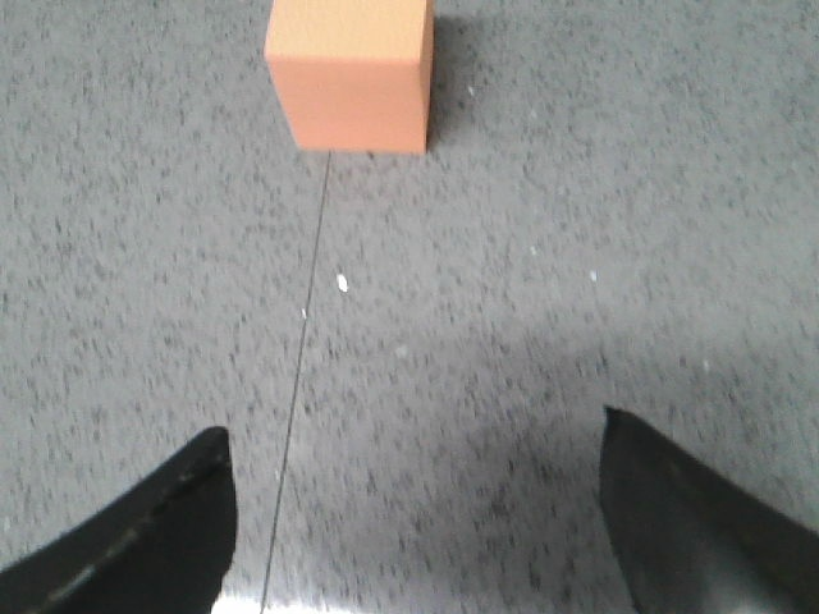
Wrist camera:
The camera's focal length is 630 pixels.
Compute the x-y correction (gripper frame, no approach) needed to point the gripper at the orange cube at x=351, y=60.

Left: 1.0 inches / up: 2.7 inches

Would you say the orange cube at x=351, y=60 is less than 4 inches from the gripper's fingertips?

No

